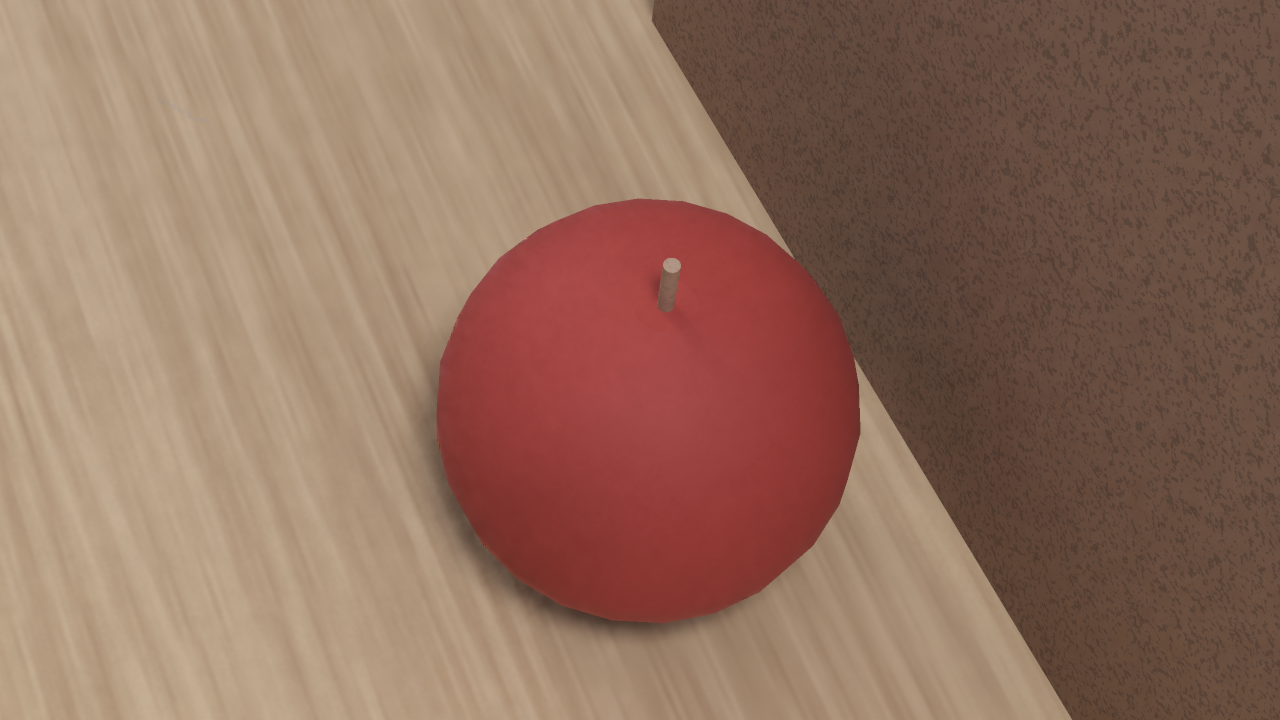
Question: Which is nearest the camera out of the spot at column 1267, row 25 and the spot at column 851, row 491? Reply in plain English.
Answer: That's the spot at column 1267, row 25.

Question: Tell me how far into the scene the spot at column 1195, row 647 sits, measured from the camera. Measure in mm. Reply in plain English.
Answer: Its depth is about 321 mm.

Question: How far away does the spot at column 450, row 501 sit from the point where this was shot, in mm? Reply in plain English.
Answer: 379 mm or so.

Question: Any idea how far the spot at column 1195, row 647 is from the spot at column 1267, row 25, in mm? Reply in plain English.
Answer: ~100 mm

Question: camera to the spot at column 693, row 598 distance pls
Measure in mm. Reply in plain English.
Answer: Roughly 341 mm from the viewpoint.

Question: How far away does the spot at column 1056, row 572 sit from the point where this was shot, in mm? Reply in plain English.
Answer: It's about 354 mm away.

